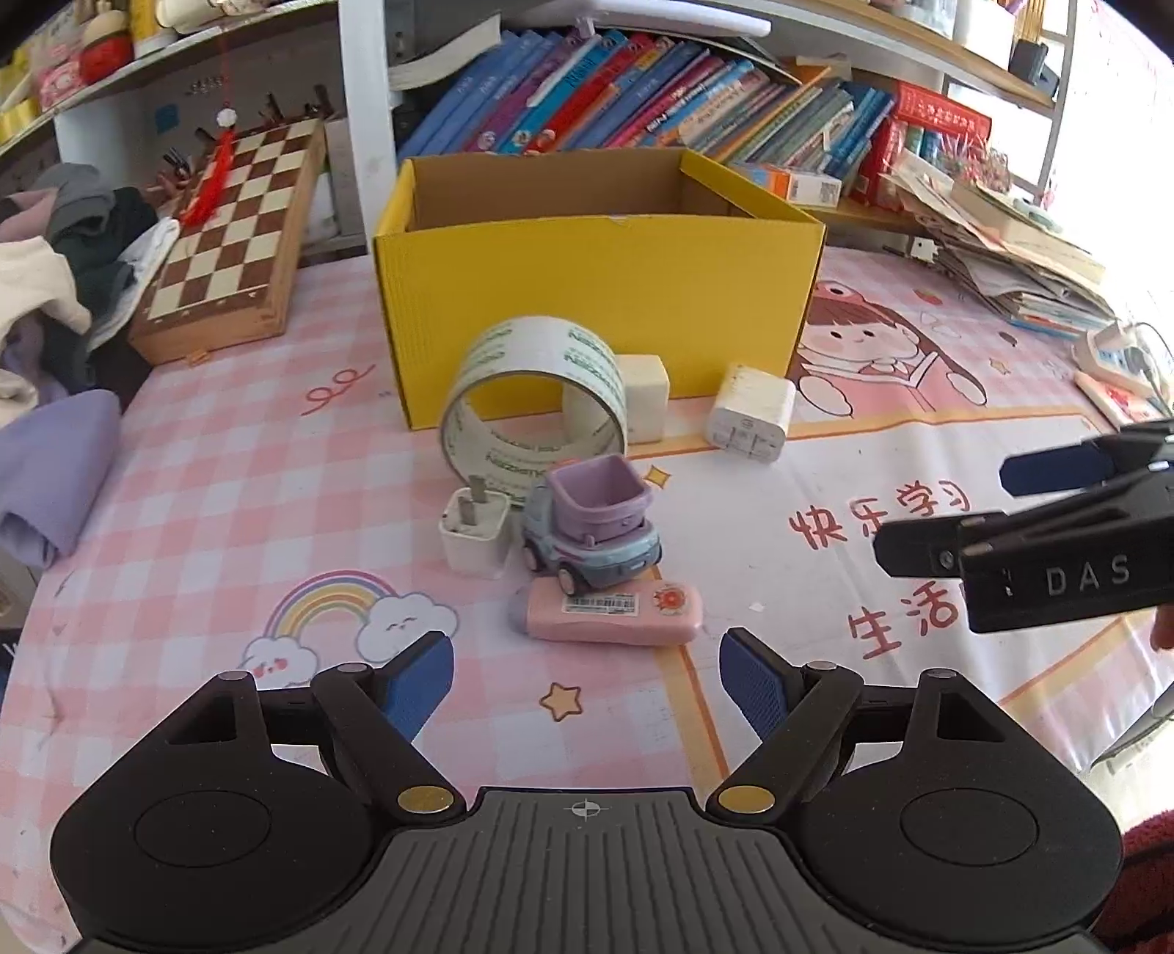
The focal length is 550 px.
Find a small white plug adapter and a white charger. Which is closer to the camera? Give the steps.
Small white plug adapter: pixel (475, 533), depth ≈ 22.0 cm
White charger: pixel (749, 412), depth ≈ 28.3 cm
Compare the depths: 22.0 < 28.3
Answer: small white plug adapter
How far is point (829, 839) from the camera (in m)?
0.05
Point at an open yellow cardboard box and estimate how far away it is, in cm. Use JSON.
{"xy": [599, 293], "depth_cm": 26.5}
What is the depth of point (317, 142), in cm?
42.6
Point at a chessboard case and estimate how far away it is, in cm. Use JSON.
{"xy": [235, 235], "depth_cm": 36.3}
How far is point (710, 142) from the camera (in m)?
0.55
